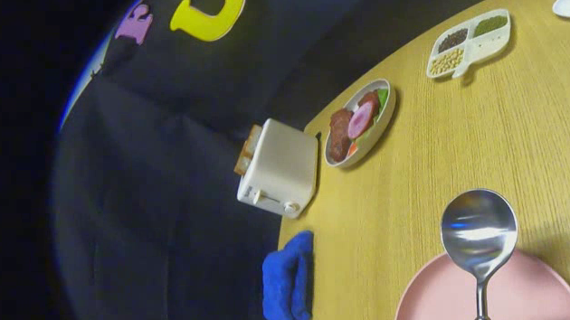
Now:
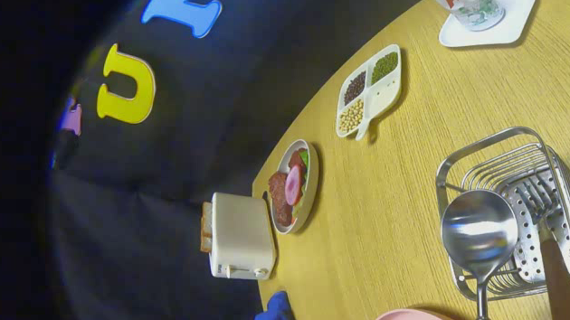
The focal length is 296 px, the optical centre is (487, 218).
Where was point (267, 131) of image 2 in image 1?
[339, 76]
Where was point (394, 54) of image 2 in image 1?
[501, 17]
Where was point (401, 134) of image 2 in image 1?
[503, 79]
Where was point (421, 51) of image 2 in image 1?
[530, 18]
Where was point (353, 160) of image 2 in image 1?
[439, 100]
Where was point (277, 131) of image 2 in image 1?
[354, 73]
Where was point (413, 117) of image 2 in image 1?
[518, 67]
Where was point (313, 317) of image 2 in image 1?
[337, 260]
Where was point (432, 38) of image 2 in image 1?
[544, 9]
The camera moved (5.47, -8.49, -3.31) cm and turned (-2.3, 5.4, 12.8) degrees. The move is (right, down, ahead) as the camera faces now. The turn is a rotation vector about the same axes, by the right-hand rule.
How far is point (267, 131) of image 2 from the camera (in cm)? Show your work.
In image 1: (339, 76)
Lens distortion: too large to triangulate
Depth by eye ≈ 61.6 cm
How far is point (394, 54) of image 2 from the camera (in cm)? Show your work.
In image 1: (501, 17)
Lens distortion: too large to triangulate
Depth by eye ≈ 40.2 cm
